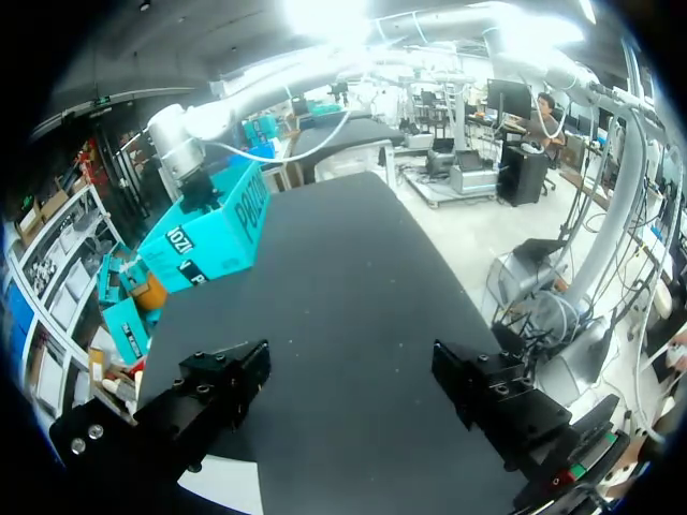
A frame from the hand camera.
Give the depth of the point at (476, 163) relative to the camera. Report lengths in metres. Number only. 1.658
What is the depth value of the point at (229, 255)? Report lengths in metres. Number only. 0.447
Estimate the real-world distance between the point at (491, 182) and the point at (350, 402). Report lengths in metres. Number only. 2.193
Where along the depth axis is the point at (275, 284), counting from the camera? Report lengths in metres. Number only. 0.431
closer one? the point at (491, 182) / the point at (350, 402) point at (350, 402)
